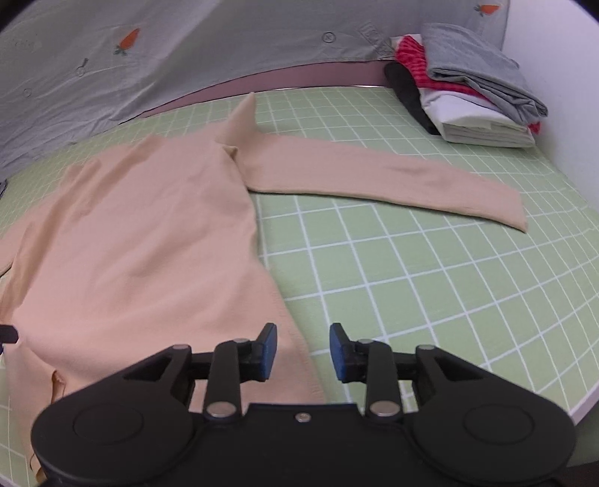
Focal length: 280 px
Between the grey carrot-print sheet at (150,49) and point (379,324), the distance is 24.7 inches.
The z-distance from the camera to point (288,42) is 18.2 inches.
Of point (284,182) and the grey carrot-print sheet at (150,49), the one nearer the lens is point (284,182).
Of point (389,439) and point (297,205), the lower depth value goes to point (389,439).
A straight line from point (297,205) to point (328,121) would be 8.4 inches long.
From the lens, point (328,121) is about 16.1 inches away.
